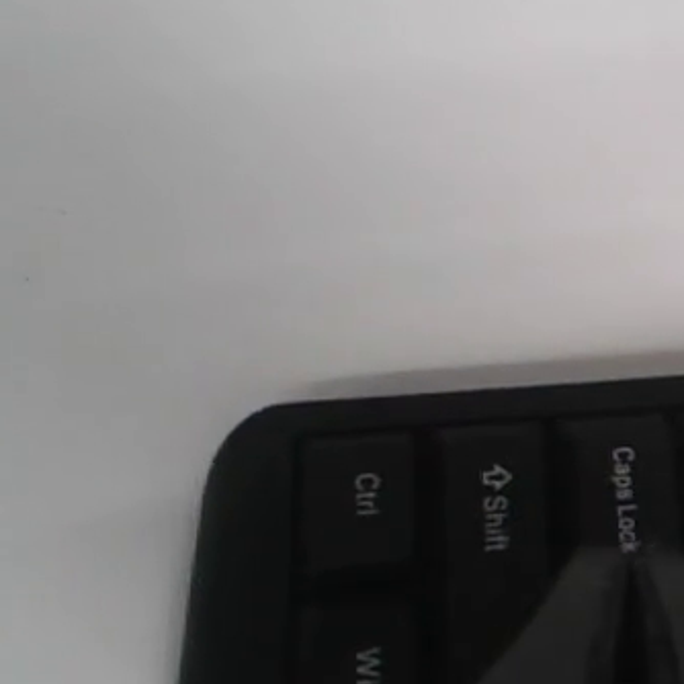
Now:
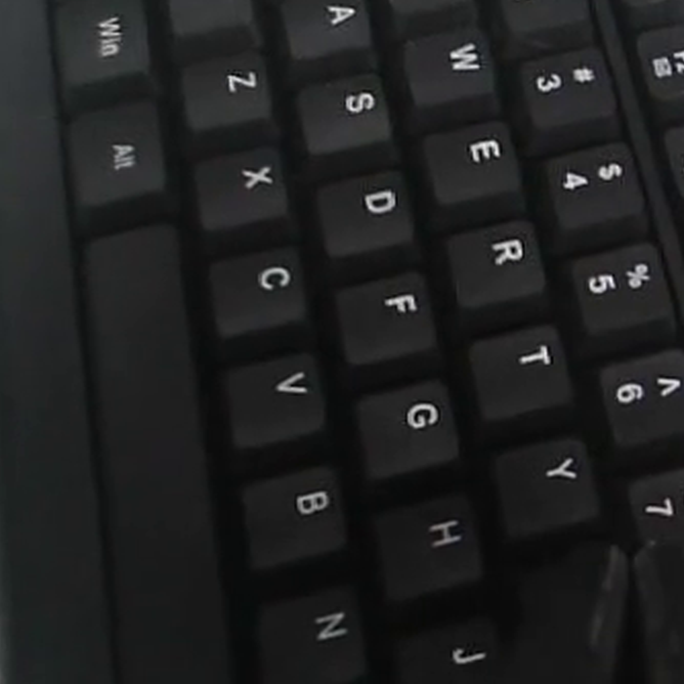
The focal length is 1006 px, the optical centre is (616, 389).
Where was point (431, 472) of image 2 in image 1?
out of view
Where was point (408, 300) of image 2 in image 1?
out of view
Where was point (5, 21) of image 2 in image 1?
[235, 599]
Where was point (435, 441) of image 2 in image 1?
out of view
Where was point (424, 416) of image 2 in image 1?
out of view
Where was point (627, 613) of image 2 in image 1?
on the gripper
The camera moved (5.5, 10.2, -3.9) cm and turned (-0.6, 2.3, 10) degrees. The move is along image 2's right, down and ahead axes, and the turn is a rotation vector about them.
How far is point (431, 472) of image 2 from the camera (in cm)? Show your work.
Same point in image 1: out of view, so can't triangulate
Depth by eye ≈ 15.1 cm
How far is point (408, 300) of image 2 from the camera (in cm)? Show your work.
Same point in image 1: out of view, so can't triangulate
Depth by eye ≈ 15.8 cm
